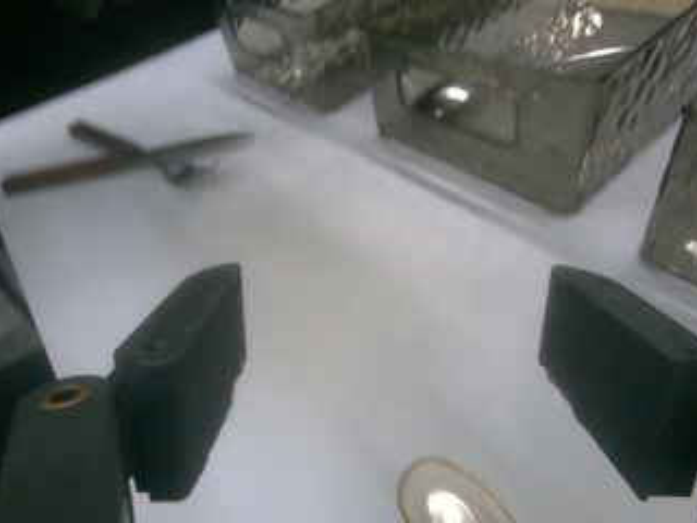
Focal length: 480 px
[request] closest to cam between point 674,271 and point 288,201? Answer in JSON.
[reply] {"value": "point 674,271"}
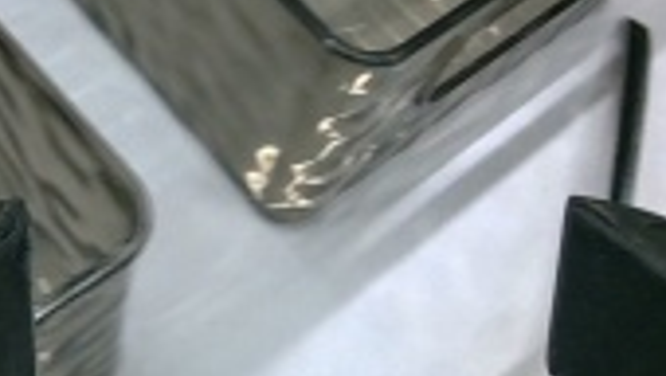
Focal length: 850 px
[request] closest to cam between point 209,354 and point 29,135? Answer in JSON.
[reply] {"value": "point 29,135"}
